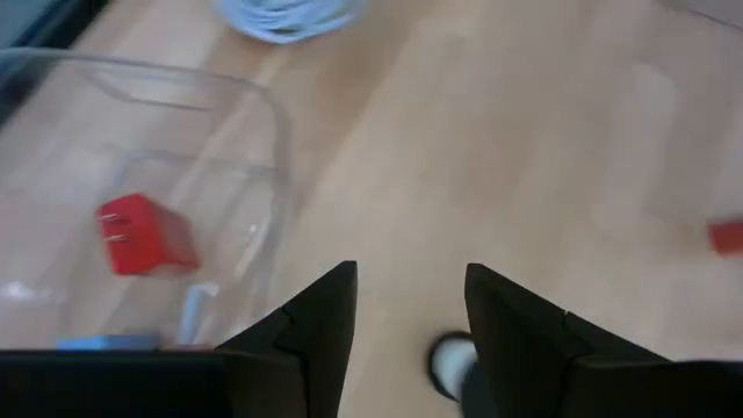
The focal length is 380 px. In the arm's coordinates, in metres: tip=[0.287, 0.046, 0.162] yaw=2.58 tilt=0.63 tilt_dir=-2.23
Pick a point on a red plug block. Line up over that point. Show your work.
Red plug block: pixel (142, 236)
Where the gripper would land: (373, 304)
Gap right in the image ≈ -0.139 m
Gap up in the image ≈ 0.035 m
Image right, in the arm's axes = (cos(yaw), sin(yaw)) = (cos(2.58), sin(2.58)) = (-0.846, 0.533)
Image up, in the arm's axes = (-sin(yaw), cos(yaw)) = (-0.533, -0.846)
Move = gap right × image right + gap up × image up = -0.139 × (-0.846, 0.533) + 0.035 × (-0.533, -0.846) = (0.099, -0.104) m
Goal = tip + move = (0.287, 0.046) + (0.099, -0.104) = (0.386, -0.058) m
Length of the move = √(0.099² + (-0.104)²) = 0.144 m
Lined up before the move (within 0.02 m)? 0.144 ≥ 0.02, so no
